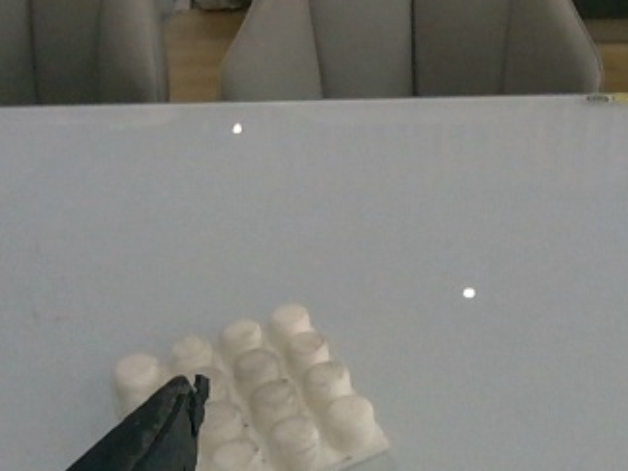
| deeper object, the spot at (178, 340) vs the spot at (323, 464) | the spot at (178, 340) |
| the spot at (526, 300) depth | 54.4cm |
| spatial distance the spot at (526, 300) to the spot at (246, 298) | 20.5cm |
